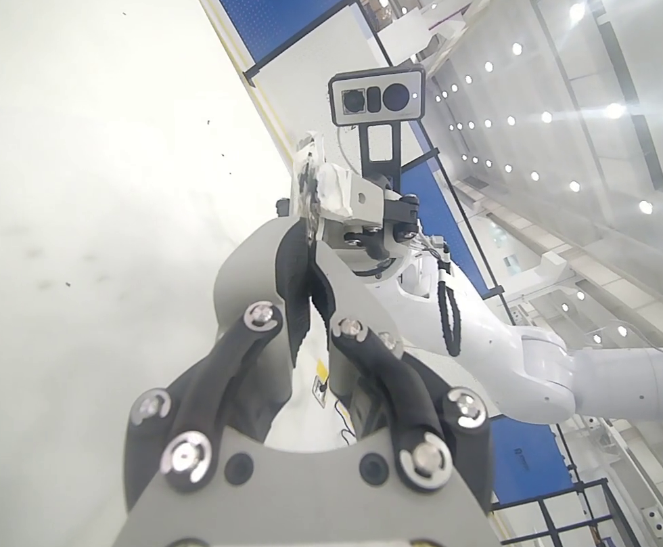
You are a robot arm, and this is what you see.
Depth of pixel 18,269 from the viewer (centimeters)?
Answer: 13.8 centimeters
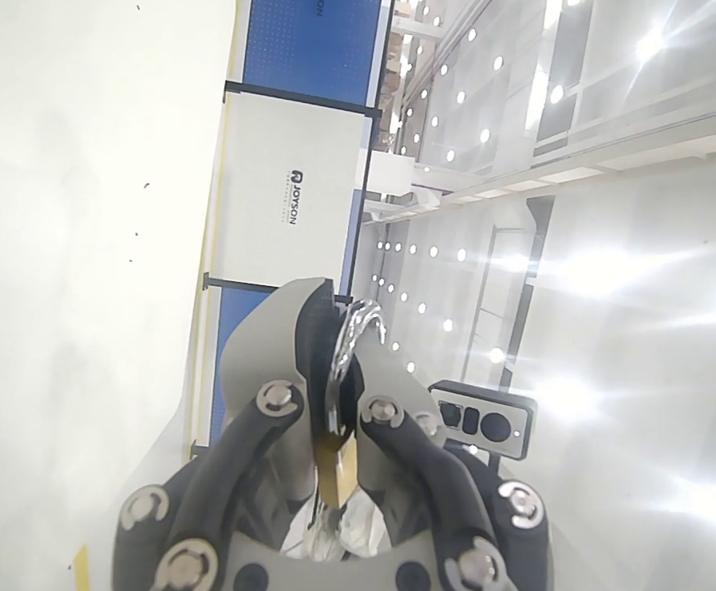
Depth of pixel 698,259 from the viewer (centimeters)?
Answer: 342.8 centimeters
